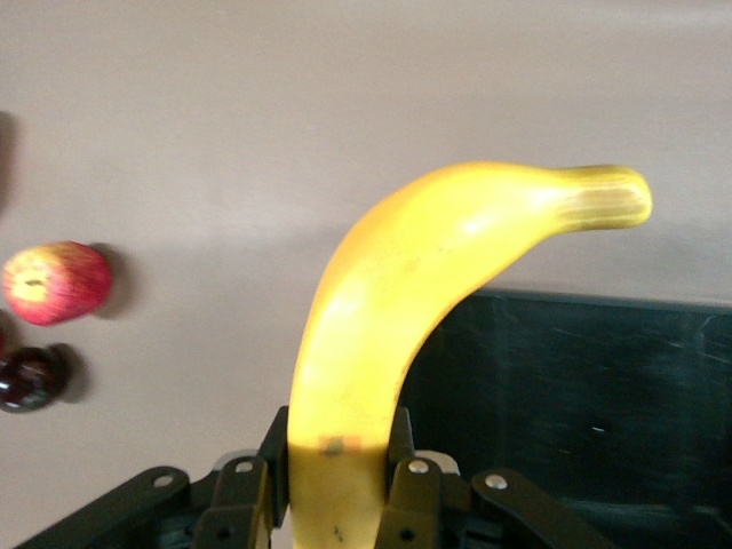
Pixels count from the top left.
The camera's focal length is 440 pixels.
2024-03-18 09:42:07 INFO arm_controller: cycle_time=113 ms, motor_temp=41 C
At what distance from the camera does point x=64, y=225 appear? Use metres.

0.42m

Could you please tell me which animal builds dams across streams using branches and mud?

The beaver

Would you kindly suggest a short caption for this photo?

Yellow banana held upright by a gripper

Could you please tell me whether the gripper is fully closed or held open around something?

The gripper is held partly open, with its fingers around a banana.

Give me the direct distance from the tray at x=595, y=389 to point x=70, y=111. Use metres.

0.52m

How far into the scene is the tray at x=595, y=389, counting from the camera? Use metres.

0.35m

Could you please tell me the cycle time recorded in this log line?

The recorded cycle time is 113 ms.

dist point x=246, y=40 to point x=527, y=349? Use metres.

0.35m

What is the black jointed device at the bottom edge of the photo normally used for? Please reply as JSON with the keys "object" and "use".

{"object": "gripper", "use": "grasping and holding objects"}

